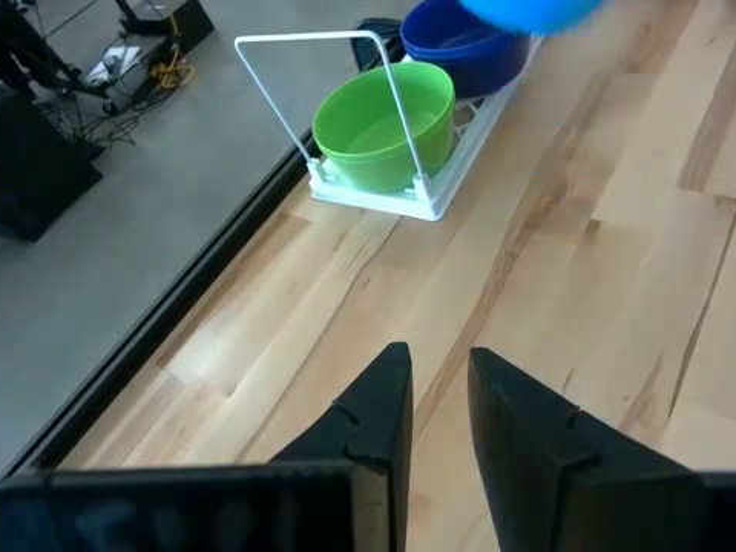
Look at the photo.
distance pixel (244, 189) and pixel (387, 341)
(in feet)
About 6.0 feet, straight-line.
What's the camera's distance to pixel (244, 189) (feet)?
Roughly 6.7 feet.
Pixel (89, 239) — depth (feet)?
About 7.2 feet from the camera.
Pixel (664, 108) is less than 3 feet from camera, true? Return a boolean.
true
